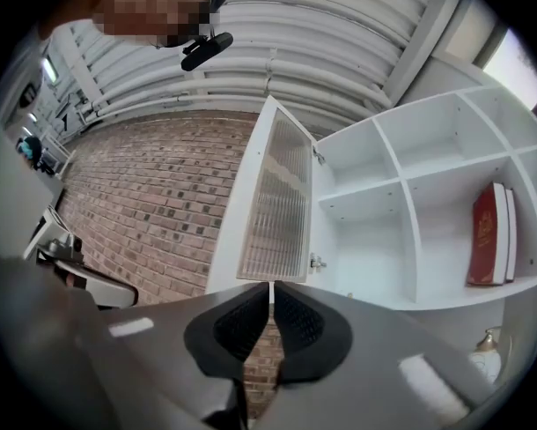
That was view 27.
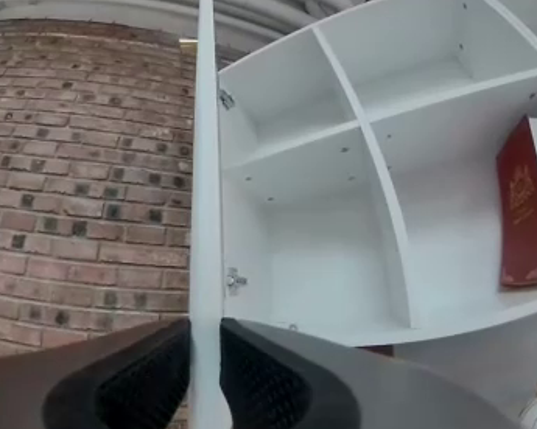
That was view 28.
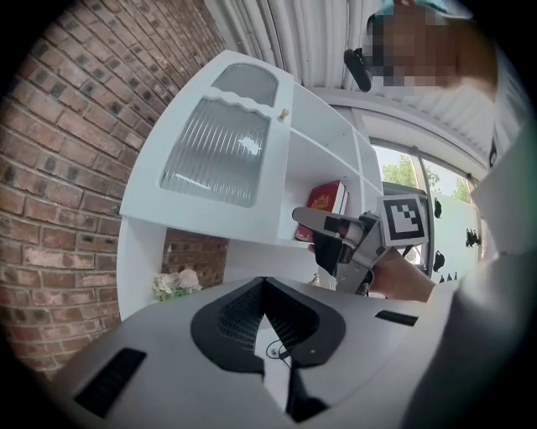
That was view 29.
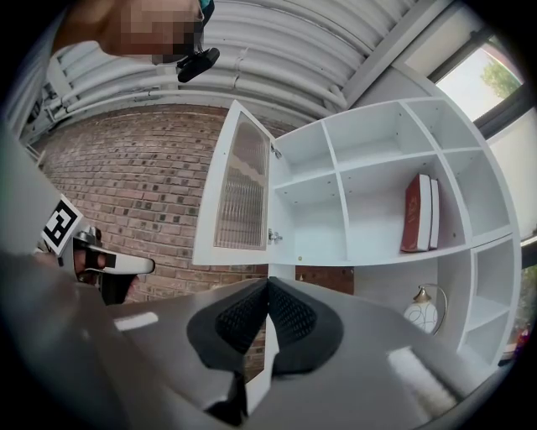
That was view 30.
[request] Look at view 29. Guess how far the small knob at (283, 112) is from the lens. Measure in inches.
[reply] about 10.9 in
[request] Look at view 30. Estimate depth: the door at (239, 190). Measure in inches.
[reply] about 15.8 in
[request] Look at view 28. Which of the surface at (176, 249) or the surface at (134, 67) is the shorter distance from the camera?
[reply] the surface at (176, 249)
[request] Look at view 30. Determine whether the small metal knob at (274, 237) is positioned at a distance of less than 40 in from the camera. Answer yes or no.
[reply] yes
